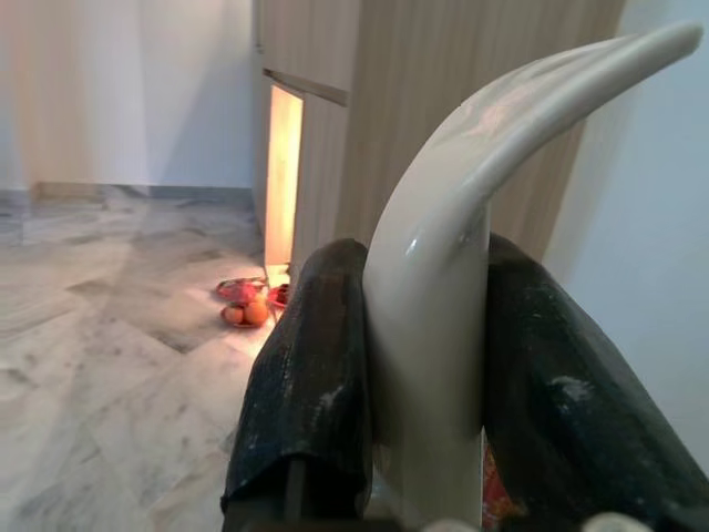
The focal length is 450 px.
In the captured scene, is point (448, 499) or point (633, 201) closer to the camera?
point (448, 499)

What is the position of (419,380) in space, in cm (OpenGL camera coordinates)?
(1.0, -1.9, -6.9)

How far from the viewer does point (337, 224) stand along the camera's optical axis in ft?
2.564

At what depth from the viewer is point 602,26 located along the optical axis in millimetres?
761

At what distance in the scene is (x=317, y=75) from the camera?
3.017ft

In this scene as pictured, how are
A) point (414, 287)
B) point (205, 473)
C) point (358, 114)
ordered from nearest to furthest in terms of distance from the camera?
point (414, 287), point (358, 114), point (205, 473)

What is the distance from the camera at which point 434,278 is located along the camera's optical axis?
0.062m

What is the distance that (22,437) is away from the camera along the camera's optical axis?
98.3cm

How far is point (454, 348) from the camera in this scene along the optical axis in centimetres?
6.8

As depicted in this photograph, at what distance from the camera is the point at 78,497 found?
871mm

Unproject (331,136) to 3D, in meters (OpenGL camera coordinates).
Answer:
(-0.043, 0.220, -0.808)

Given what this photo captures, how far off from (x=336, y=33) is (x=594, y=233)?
57.8cm

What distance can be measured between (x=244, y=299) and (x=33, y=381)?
1.900 feet

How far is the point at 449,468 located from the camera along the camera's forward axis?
0.075 meters

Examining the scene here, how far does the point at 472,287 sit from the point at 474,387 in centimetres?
1.8

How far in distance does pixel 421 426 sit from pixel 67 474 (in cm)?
110.9

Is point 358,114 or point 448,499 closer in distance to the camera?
point 448,499

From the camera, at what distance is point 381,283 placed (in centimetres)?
6.8

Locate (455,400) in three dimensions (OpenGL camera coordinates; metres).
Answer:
(0.016, -0.023, -0.071)

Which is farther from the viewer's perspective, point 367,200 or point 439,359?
point 367,200

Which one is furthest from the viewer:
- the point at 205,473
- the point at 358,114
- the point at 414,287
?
the point at 205,473

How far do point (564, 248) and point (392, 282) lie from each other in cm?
89.6
